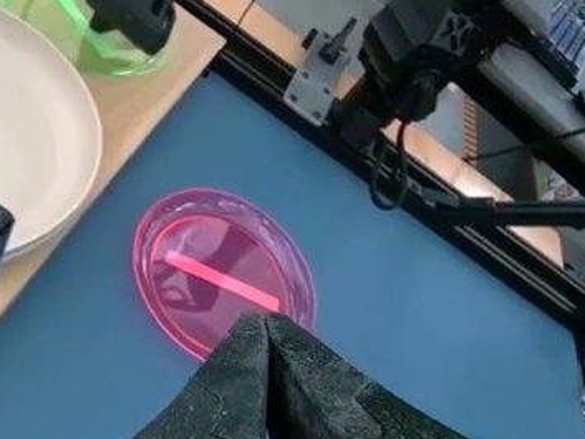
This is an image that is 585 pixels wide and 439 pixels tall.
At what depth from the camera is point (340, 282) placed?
1.614 feet

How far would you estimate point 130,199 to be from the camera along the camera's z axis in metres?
0.406

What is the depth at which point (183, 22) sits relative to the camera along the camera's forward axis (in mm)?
501

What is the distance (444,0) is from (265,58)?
188mm

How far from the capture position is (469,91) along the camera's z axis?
2.845ft

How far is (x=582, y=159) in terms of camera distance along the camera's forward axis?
0.858 m

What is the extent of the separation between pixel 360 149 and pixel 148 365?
1.158 feet

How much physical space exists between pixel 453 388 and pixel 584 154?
0.514 m

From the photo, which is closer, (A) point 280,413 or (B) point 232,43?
(A) point 280,413

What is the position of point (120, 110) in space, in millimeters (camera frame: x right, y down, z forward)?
(-130, -83, 395)

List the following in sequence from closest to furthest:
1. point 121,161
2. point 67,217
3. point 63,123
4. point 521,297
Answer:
1. point 67,217
2. point 63,123
3. point 121,161
4. point 521,297

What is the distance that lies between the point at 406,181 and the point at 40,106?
369 millimetres

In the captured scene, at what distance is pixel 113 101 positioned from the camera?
15.61 inches

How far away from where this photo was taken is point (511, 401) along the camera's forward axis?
1.750ft

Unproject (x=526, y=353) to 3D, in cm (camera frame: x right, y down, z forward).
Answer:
(24.1, 14.2, 59.3)

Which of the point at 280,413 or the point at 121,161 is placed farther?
the point at 121,161

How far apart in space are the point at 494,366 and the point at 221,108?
14.58 inches

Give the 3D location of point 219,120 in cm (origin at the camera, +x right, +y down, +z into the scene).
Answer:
(-7.2, -9.6, 52.1)

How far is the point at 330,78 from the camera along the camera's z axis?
63.7 centimetres

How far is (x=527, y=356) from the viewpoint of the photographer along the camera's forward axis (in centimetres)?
59.3

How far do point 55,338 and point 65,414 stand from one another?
0.048m

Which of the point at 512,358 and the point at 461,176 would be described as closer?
the point at 512,358

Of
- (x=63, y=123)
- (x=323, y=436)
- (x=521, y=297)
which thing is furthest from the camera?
(x=521, y=297)
